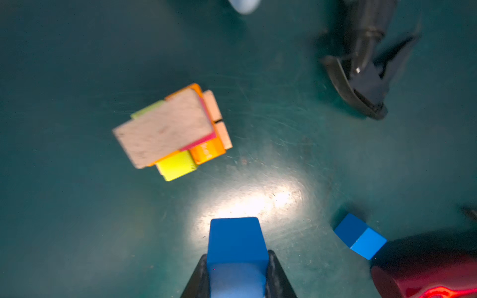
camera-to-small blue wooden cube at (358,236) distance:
183 mm
